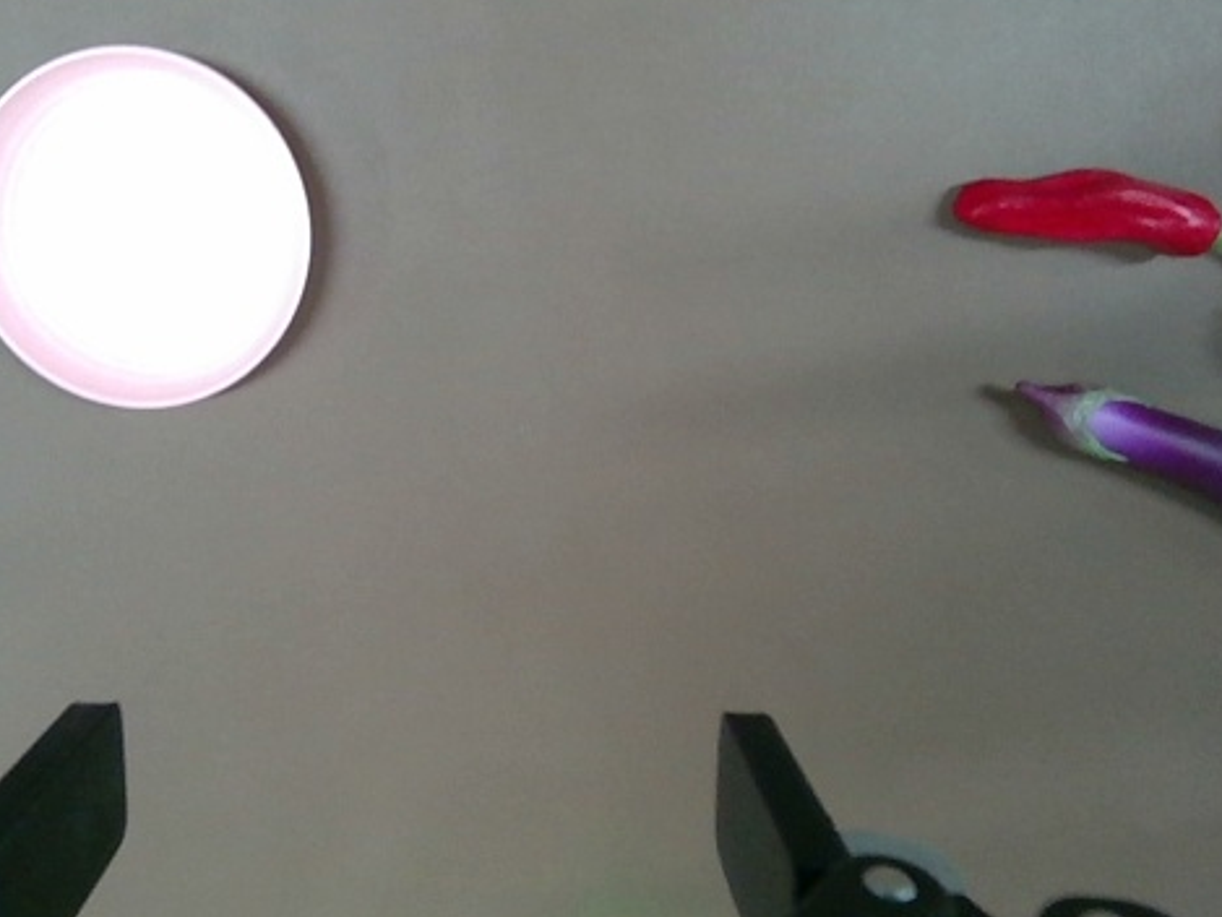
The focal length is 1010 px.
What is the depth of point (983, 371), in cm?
58.6
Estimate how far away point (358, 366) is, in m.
0.59
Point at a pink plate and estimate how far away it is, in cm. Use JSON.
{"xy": [134, 225], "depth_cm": 57.1}
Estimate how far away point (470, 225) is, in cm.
57.5
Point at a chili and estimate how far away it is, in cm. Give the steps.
Position in the image: (1087, 212)
Edge pixels: (1083, 247), (1091, 169)
Apparent size = √((1091 - 1083)² + (247 - 169)²) = 78 px
Actual size ≈ 4.1 cm
Distance = focal length × actual size / apparent size = 1010 × 4.1 / 78 = 53.1 cm
